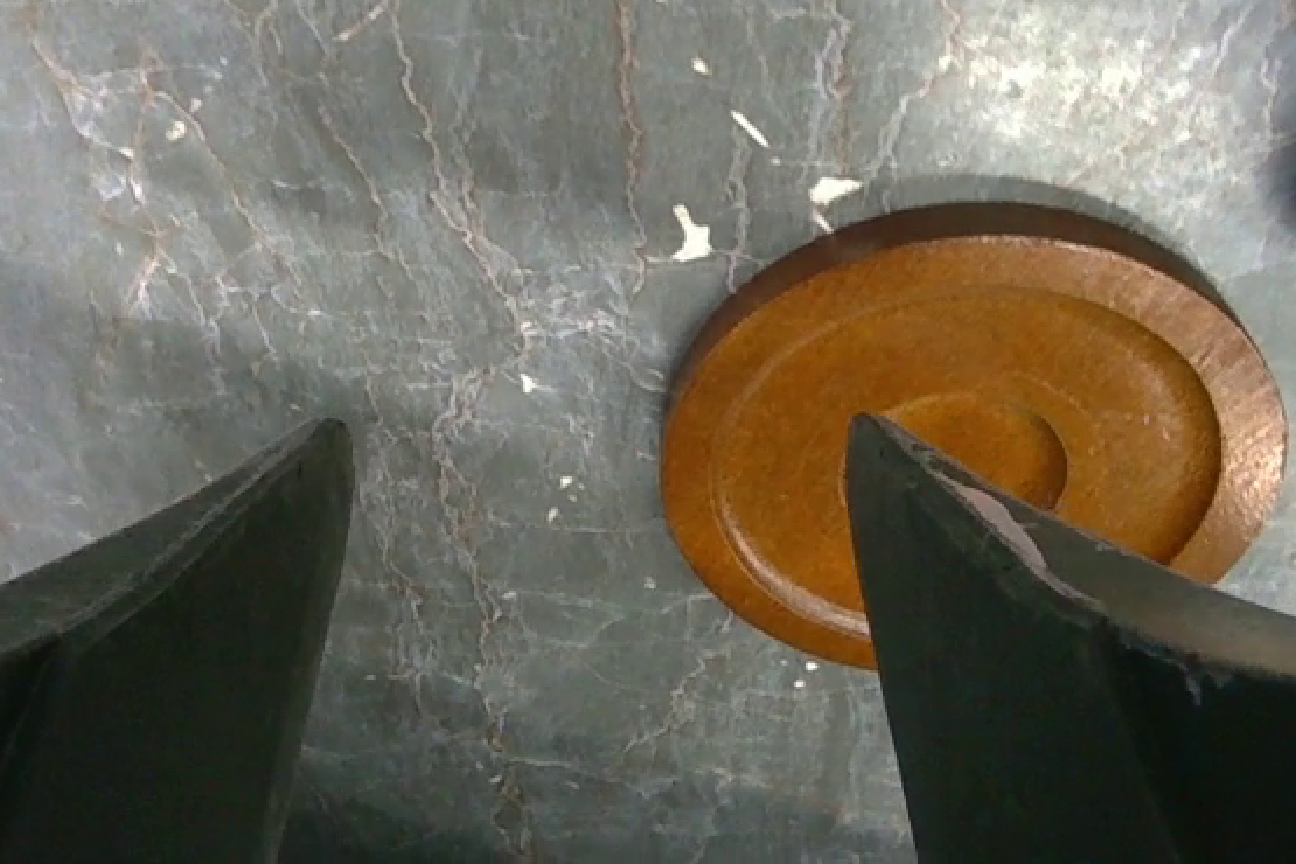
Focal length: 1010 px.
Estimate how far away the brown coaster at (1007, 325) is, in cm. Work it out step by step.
Actual span ≈ 10.3 cm
Edge pixels: (664, 492), (1254, 349)
Span in pixels = sqrt((1254 - 664)^2 + (492 - 349)^2) = 607 px
Distance = focal length * actual span / span in pixels = 1010 * 10.3 / 607 = 17.1 cm
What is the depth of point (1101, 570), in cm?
8.6
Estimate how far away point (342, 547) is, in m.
0.141
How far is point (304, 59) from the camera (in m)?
0.165
